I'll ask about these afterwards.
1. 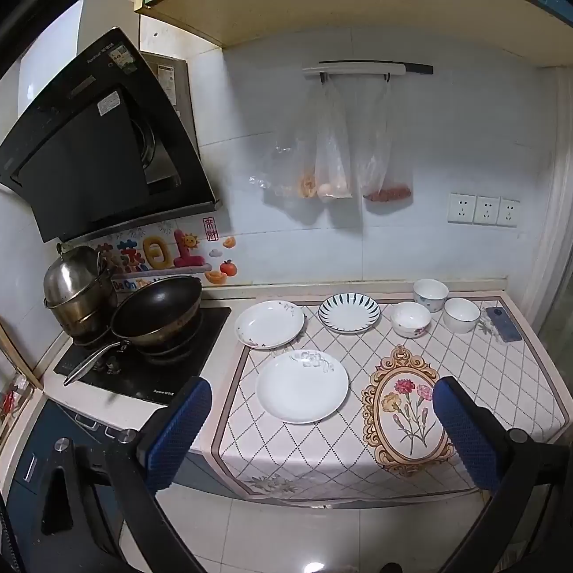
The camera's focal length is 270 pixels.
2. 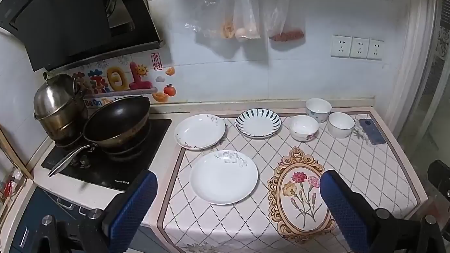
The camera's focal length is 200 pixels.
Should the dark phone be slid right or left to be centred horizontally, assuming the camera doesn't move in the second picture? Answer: left
